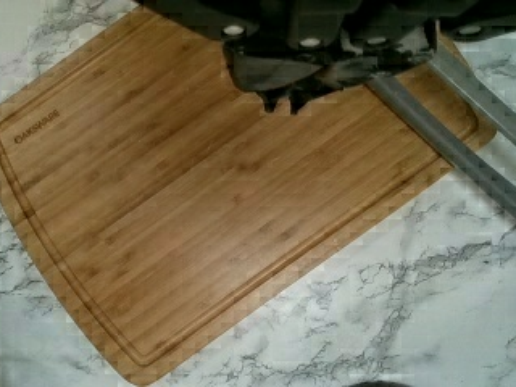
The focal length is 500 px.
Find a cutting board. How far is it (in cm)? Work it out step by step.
Location: (210, 200)
Edge pixels: (108, 28), (289, 283)
Size in pixels = √((289 - 108)² + (283 - 28)²) = 313 px
Real size ≈ 29.3 cm
Depth = focal length × real size / size in pixels = 500 × 29.3 / 313 = 46.8 cm
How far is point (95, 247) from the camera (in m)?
0.45
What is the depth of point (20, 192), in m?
0.46
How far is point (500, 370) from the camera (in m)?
0.43
